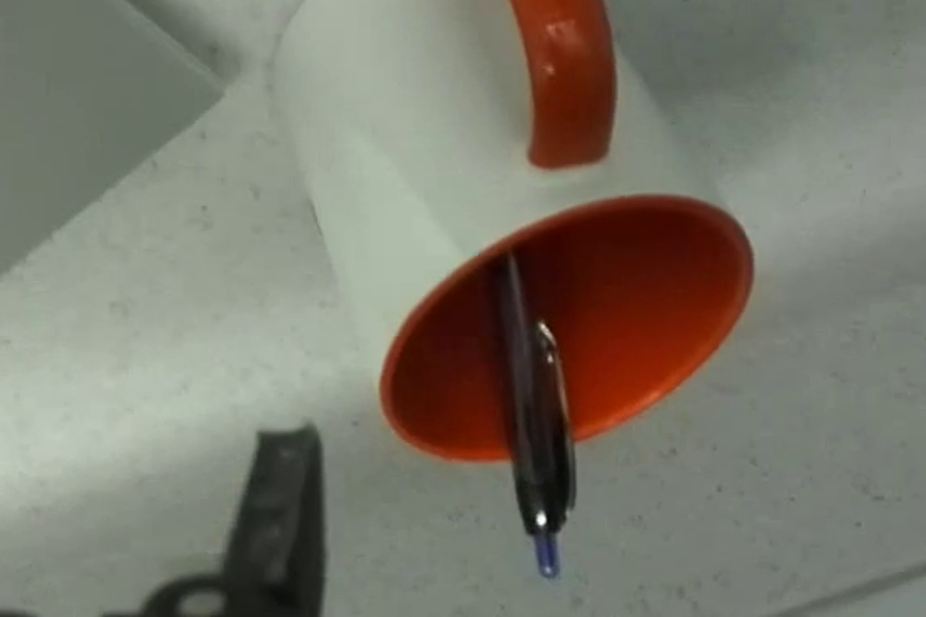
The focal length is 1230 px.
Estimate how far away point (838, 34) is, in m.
0.356
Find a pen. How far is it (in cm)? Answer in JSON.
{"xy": [540, 440], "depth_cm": 27.4}
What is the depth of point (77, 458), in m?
0.406
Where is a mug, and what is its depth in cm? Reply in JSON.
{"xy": [413, 104], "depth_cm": 25.2}
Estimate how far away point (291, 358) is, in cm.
39.9
